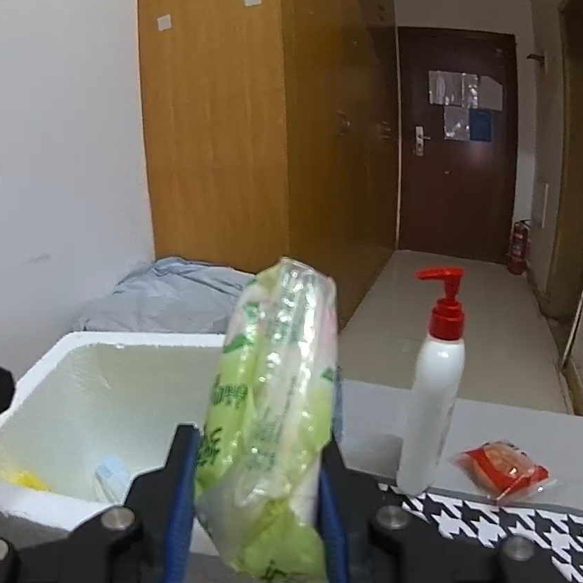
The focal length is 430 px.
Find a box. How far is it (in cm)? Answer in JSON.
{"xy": [86, 382], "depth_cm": 29.2}
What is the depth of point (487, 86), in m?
2.749
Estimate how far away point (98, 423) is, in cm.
29.2
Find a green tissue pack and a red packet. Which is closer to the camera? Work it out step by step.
Green tissue pack: at (274, 409), depth ≈ 9.8 cm
Red packet: at (503, 469), depth ≈ 32.8 cm
Depths: 9.8 < 32.8
Closer to the camera: green tissue pack
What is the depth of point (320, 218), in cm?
169.2
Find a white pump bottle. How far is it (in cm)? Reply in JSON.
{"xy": [430, 402], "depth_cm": 30.3}
